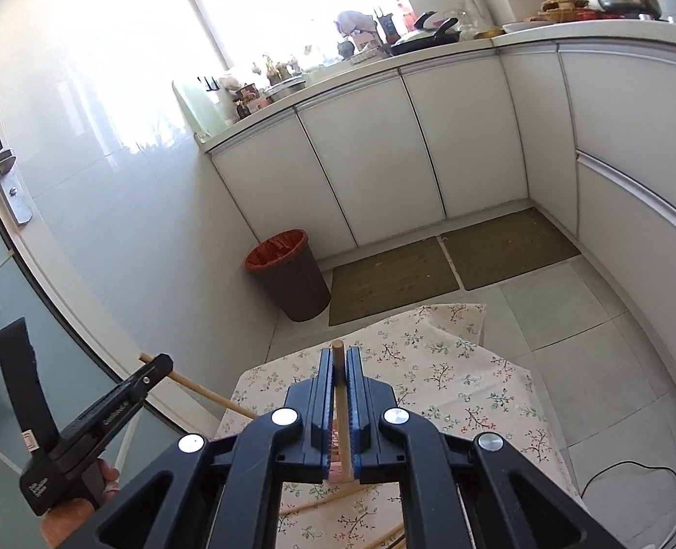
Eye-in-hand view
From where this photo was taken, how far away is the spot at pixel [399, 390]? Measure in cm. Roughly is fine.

49 cm.

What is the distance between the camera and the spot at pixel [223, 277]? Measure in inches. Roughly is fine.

40 in.

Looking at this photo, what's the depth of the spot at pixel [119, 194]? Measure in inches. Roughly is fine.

25 in.

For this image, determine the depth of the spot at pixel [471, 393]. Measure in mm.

425 mm.

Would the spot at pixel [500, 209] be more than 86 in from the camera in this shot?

No.

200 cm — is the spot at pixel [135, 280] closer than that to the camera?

Yes.

